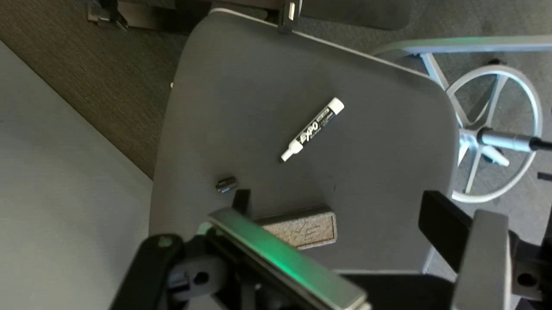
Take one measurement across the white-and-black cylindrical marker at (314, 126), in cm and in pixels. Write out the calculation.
True size ~ 11.7 cm
Opposite edges: (282, 159), (340, 101)
Size in pixels = sqrt((340 - 282)**2 + (159 - 101)**2) = 82 px
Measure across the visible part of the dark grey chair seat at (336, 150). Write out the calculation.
True size ~ 45.7 cm
Opposite edges: (165, 118), (452, 173)
Size in pixels = sqrt((452 - 165)**2 + (173 - 118)**2) = 292 px
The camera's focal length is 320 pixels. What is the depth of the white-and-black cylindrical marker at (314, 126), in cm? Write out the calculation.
Distance = focal length * true size / size in pixels = 320 * 11.7 / 82 = 45.7 cm
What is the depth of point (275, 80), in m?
0.425
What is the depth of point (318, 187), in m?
0.475
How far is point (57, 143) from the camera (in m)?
0.792
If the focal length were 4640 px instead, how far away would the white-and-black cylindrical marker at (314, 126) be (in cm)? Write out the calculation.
Distance = focal length * true size / size in pixels = 4640 * 11.7 / 82 = 662.0 cm
